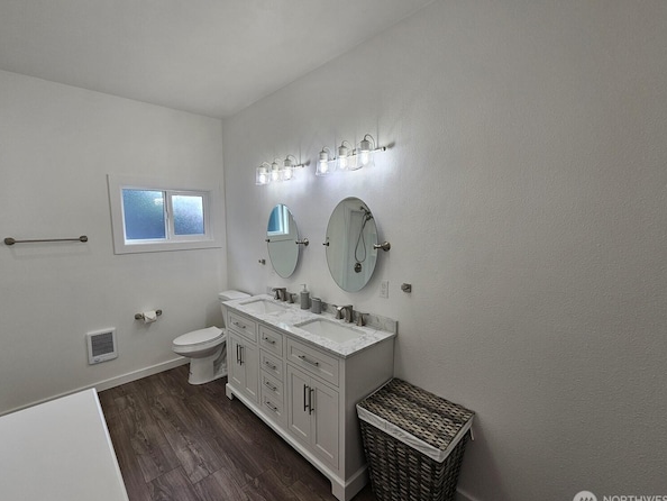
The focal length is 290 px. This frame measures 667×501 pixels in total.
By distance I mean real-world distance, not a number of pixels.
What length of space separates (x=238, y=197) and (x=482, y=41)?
2.54 m

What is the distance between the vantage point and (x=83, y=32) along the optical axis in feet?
5.71

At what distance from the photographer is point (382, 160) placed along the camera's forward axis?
1.83 meters

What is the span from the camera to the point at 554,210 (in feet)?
4.07

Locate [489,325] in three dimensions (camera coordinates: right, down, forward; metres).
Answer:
(0.78, 0.37, 1.44)

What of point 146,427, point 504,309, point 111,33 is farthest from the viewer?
point 146,427

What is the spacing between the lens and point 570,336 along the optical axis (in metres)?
1.22

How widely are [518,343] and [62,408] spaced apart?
1.92 m

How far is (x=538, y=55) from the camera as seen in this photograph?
1251mm

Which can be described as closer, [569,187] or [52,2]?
[569,187]

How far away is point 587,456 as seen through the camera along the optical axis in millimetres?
1200

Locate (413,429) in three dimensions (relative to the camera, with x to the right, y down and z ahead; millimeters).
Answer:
(387, 867, 1392)

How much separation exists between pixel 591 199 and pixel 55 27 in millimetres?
2951

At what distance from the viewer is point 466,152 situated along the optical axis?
1478 millimetres

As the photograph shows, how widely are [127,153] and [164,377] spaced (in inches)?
87.5

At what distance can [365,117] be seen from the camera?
1.90 meters

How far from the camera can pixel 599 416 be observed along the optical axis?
3.83ft

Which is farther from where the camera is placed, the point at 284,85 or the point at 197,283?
the point at 197,283

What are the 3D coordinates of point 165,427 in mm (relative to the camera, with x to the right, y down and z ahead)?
(-1287, 1354, 2178)

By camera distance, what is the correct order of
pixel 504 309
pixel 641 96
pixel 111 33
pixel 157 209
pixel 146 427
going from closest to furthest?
pixel 641 96, pixel 504 309, pixel 111 33, pixel 146 427, pixel 157 209

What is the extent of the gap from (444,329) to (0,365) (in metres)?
3.27

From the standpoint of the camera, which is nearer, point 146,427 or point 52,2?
point 52,2

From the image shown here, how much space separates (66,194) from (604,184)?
3.53 meters
